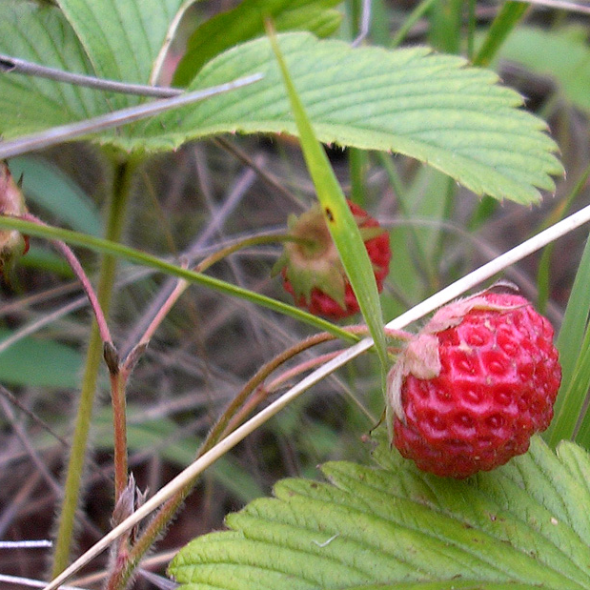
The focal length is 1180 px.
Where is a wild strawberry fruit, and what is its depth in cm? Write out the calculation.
Position in the image: (475, 385)
Opposite edges: (417, 465), (530, 305)
Apparent span = √((530 − 417)² + (465 − 305)²) = 196 px
Real span ≈ 1.3 cm
Depth = focal length × real span ÷ apparent span = 1180 × 1.3 ÷ 196 = 7.8 cm
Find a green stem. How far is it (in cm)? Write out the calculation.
Position in the image: (90, 374)
Opposite edges: (58, 574), (130, 159)
Apparent span = √((130 − 58)² + (574 − 159)²) = 421 px
Real span ≈ 3.4 cm
Depth = focal length × real span ÷ apparent span = 1180 × 3.4 ÷ 421 = 9.5 cm
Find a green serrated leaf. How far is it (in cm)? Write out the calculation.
Position in the image: (377, 110)
Opposite edges: (194, 83), (553, 144)
Apparent span = √((553 − 194)² + (144 − 83)²) = 364 px
Real span ≈ 2.8 cm
Depth = focal length × real span ÷ apparent span = 1180 × 2.8 ÷ 364 = 9.1 cm
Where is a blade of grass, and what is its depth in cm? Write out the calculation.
Position in the image: (338, 218)
Opposite edges: (267, 24), (384, 384)
Apparent span = √((384 − 267)² + (384 − 24)²) = 379 px
Real span ≈ 2.4 cm
Depth = focal length × real span ÷ apparent span = 1180 × 2.4 ÷ 379 = 7.5 cm
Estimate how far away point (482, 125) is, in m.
0.09
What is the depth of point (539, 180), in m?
0.09
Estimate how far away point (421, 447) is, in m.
0.08
